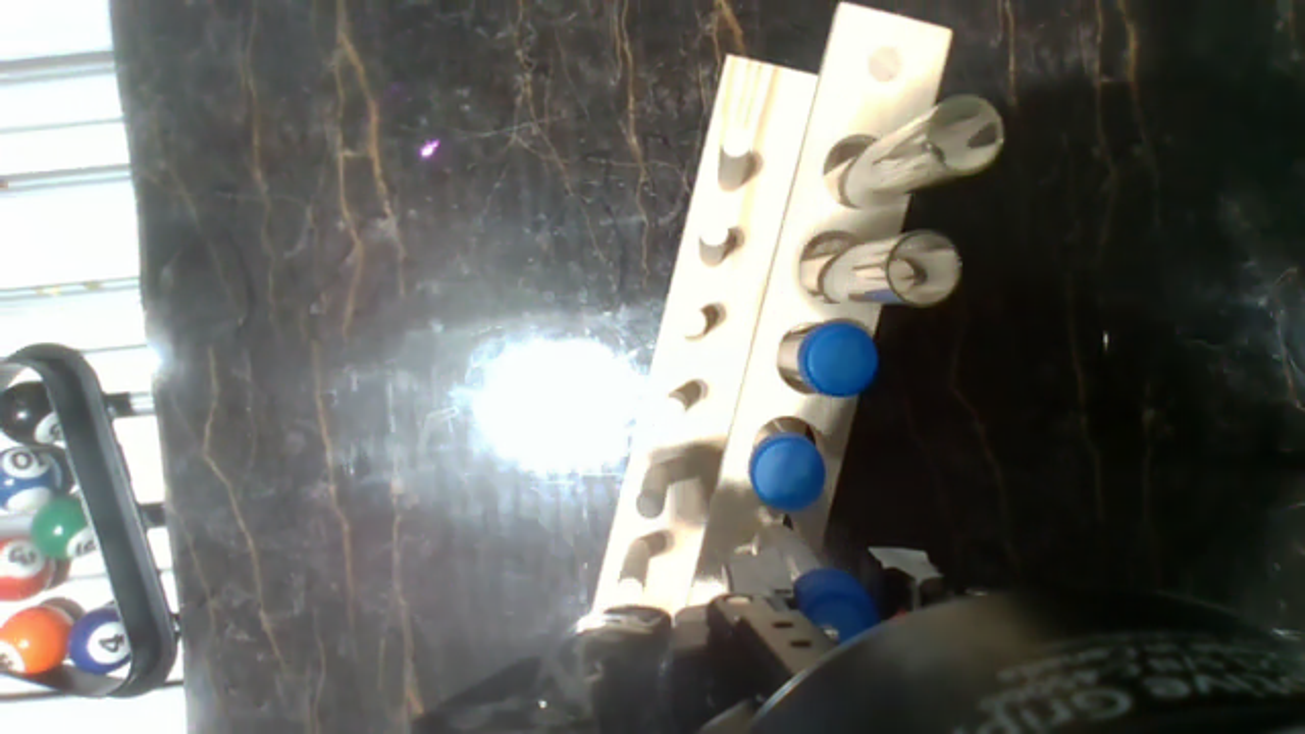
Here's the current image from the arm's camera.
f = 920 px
Q1. Wider than 9 mm? I mean the blue cap seen at 837,353. (yes/no)
A1. yes

Q2. Need the closer of the test tube seen at 945,145 and the blue cap seen at 837,353 to the camera.
A2. I'd say the test tube.

Q3. Measure the blue cap seen at 837,353 to the test tube seen at 945,145, straight line.
A3. Close to 70 mm.

